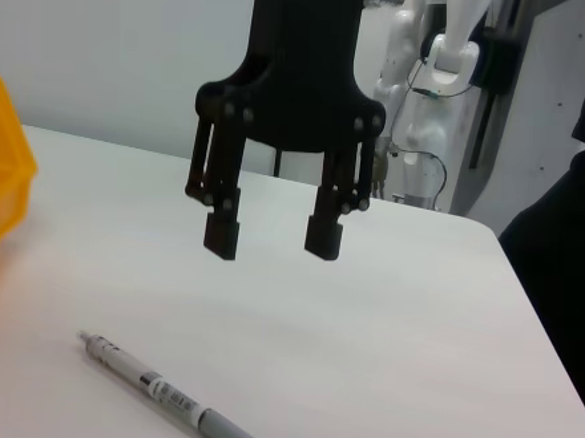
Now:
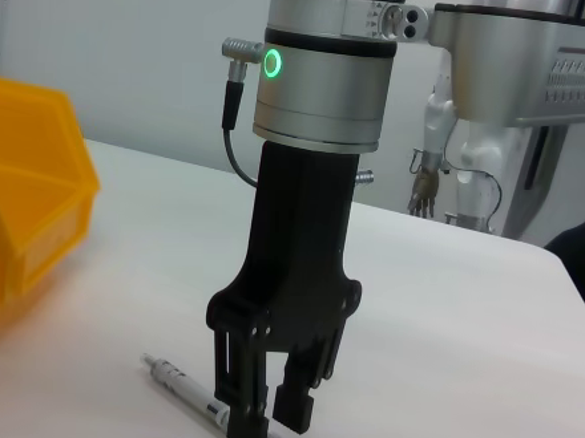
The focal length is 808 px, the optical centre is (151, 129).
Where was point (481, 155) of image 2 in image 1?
[426, 137]
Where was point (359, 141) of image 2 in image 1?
moved
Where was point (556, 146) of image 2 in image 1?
[499, 126]
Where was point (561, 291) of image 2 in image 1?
[492, 261]
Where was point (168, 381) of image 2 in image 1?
[102, 356]
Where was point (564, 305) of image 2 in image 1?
[494, 274]
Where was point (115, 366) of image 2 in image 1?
[50, 344]
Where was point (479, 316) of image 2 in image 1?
[411, 286]
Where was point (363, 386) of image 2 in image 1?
[295, 355]
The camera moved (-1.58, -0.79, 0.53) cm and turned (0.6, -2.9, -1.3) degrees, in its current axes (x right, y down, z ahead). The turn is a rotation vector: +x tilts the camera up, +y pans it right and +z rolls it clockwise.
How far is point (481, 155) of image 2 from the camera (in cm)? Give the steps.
Match in image 1: (426, 137)
Lens distortion: small
Without the rotation = (426, 137) rotated by (-0.6, 2.9, 1.3) degrees = (472, 153)
Shift in x = 472 − 481 = -9 px, too small to triangulate
Depth by eye ≈ 184.2 cm
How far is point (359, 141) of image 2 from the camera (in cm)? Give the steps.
Match in image 1: it moved, so can't triangulate
Depth by eye ≈ 32.8 cm
